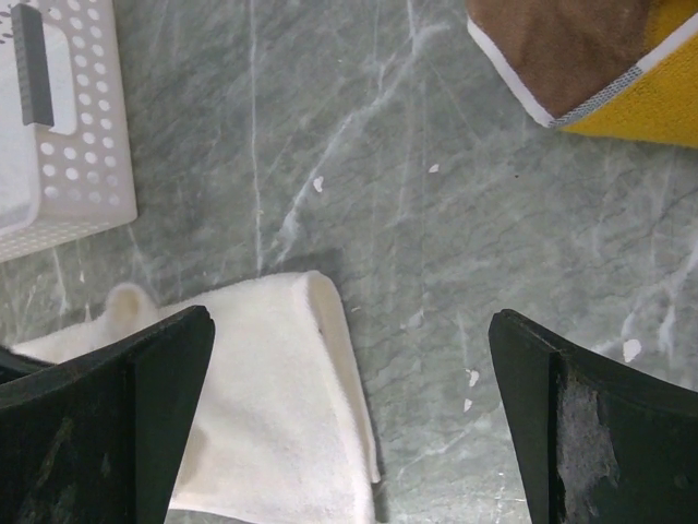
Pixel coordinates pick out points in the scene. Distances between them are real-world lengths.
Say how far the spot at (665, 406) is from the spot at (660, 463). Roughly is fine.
1 centimeter

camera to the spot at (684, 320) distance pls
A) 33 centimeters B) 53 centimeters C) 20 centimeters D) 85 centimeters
C) 20 centimeters

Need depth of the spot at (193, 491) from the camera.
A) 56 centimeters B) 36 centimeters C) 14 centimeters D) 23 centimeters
B) 36 centimeters

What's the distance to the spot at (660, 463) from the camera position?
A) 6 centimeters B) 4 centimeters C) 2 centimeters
A) 6 centimeters

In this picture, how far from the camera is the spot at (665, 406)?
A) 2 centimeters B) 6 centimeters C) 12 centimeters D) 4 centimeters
B) 6 centimeters

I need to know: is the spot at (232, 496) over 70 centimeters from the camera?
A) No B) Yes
A) No

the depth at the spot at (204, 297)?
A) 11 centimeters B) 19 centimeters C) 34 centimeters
C) 34 centimeters

